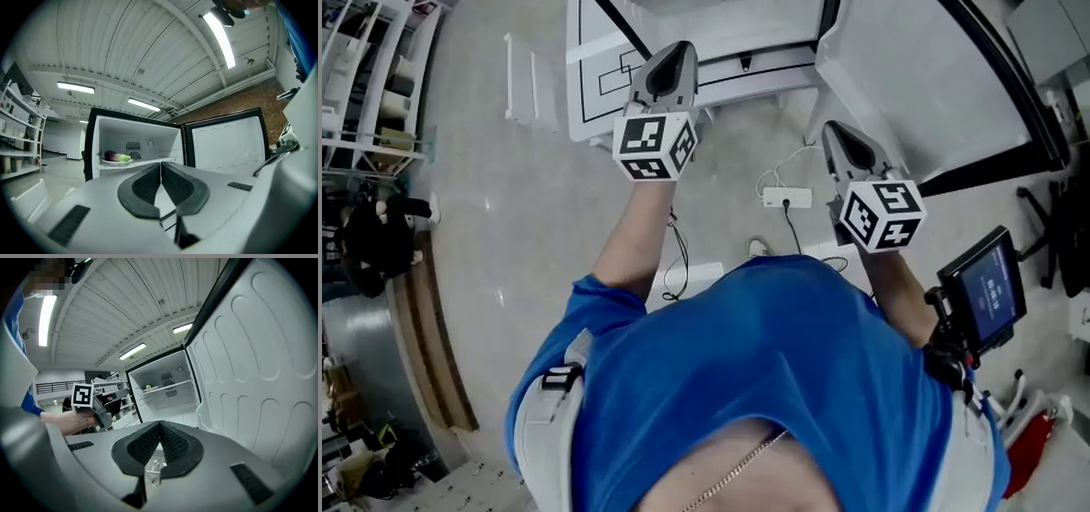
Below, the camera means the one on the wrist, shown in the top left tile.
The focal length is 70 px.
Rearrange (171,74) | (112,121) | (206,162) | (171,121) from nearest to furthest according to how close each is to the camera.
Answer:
1. (112,121)
2. (206,162)
3. (171,74)
4. (171,121)

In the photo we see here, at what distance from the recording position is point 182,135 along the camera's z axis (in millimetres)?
383

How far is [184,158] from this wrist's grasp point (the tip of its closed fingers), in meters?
0.286

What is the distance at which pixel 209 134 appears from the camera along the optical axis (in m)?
0.308

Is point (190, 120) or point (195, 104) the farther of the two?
point (190, 120)

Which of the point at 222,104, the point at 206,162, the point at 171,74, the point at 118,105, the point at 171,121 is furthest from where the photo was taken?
the point at 171,121

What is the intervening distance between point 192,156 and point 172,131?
162mm

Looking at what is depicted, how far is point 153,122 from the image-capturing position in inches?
12.02

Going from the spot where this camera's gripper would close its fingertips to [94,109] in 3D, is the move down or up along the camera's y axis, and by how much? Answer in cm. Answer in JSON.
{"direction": "up", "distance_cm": 10.3}

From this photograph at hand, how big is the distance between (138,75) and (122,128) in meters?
1.917

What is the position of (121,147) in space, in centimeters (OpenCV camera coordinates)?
(-21.0, 12.0, 37.9)

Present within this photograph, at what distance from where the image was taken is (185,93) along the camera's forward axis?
2.429 m

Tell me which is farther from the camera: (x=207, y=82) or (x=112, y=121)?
(x=207, y=82)

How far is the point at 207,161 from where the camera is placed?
0.936ft

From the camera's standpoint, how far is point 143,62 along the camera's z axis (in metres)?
1.342

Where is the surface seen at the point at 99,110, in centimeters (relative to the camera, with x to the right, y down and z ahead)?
(-18.1, -4.9, 19.1)

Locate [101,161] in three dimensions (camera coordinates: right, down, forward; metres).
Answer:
(-0.225, 0.139, 0.229)

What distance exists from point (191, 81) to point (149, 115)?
257.4 cm

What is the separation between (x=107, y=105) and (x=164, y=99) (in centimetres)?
237.3

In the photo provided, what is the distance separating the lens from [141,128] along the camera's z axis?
0.321 meters

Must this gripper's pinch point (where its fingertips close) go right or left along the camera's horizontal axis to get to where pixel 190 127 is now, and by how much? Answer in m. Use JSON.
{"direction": "right", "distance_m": 0.145}

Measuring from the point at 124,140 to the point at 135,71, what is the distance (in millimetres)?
1844

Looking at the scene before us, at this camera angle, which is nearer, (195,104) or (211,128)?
(211,128)

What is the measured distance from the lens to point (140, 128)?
0.320 m

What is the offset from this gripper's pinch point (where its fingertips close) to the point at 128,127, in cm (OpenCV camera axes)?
(-12.8, -5.0, 17.2)

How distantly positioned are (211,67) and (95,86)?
10.653 ft

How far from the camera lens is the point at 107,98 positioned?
7.750 feet
